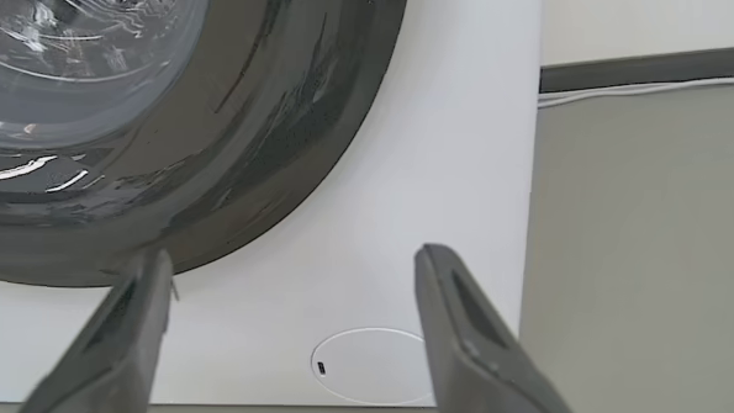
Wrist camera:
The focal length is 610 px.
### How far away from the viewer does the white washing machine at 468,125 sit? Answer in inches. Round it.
about 14 in

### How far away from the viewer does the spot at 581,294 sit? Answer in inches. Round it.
about 25 in

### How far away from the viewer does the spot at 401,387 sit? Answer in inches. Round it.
about 21 in

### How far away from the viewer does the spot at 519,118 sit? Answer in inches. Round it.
about 14 in

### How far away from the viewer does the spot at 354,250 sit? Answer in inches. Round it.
about 17 in

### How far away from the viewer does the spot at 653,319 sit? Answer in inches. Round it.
about 24 in

